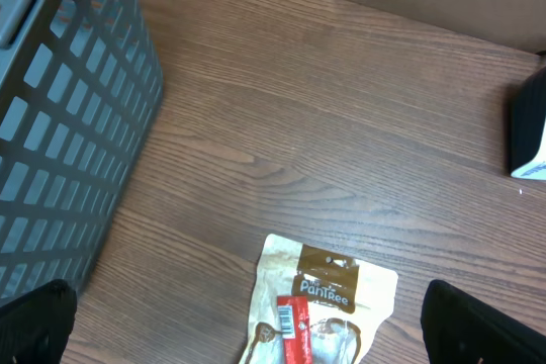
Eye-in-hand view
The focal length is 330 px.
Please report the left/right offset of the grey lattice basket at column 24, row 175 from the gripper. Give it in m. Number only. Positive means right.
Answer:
-0.144
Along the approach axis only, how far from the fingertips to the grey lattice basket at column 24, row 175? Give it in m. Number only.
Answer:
0.125
